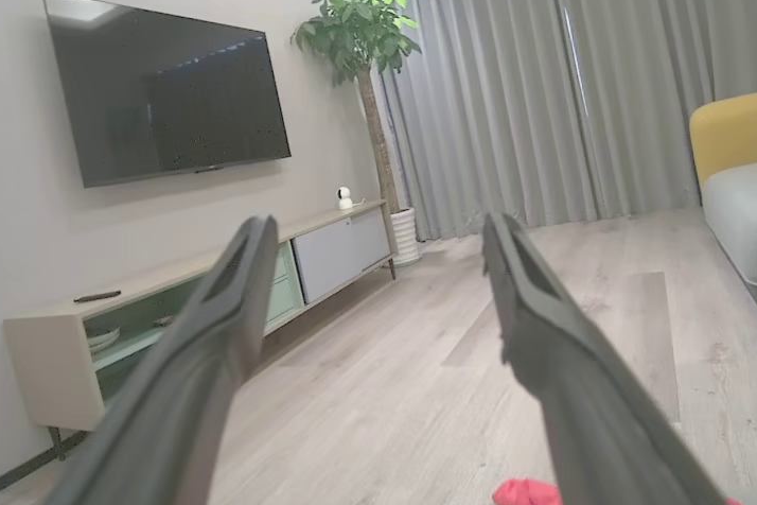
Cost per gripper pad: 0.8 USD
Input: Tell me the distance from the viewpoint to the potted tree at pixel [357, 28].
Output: roughly 326 centimetres
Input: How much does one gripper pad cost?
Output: 0.8 USD
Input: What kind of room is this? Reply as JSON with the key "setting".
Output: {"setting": "living room"}
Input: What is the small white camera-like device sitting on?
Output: The long low cabinet
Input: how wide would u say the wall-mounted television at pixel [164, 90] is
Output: roughly 71 centimetres
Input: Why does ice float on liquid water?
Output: Ice floats because it is less dense than liquid water.
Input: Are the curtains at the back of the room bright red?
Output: No, the curtains are grey.
